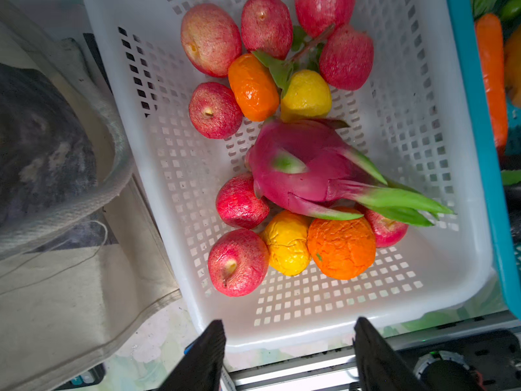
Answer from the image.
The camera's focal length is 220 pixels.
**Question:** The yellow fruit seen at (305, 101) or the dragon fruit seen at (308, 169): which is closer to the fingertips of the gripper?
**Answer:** The dragon fruit

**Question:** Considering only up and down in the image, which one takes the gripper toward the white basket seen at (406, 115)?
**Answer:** Up

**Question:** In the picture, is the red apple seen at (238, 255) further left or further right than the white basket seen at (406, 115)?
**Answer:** Left

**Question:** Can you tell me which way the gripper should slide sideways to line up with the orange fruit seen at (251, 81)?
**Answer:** Left

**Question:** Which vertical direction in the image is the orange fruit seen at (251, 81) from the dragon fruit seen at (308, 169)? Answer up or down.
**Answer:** Up

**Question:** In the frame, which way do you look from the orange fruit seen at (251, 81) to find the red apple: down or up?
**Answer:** Down

